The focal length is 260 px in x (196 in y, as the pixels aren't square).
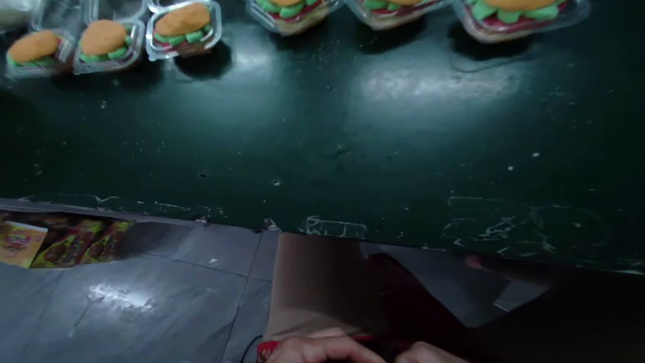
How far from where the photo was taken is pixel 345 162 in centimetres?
23.5

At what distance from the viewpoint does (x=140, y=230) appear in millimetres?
1002

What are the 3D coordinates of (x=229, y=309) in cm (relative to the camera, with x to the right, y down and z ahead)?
(-33.9, 62.2, 84.2)

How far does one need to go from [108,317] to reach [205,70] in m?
1.293

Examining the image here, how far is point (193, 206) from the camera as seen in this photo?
0.224m

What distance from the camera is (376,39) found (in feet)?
0.944

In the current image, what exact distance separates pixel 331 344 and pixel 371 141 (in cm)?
21.9

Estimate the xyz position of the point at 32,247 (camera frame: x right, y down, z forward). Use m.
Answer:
(-0.935, 0.280, 0.657)

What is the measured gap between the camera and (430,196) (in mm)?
220

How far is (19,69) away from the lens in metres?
0.264

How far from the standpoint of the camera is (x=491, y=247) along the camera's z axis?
0.204 metres

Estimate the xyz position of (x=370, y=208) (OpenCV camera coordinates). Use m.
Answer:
(0.038, 0.031, 0.219)

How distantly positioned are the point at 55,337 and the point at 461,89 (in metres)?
1.675

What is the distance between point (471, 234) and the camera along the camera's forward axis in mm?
208

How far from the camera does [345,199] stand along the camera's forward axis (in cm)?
22.3
